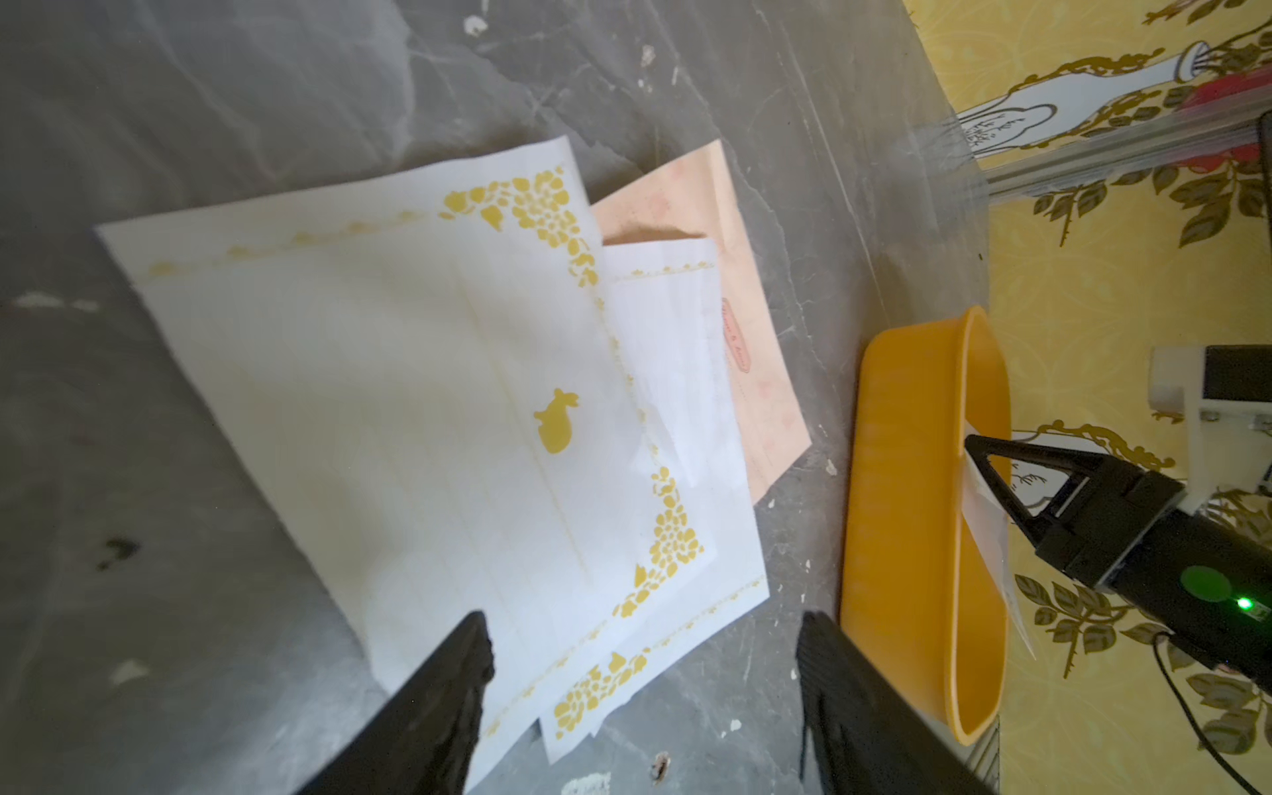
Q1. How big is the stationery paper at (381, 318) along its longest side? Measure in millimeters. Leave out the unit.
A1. 146

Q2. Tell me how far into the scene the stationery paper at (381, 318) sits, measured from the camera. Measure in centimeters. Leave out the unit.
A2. 11.0

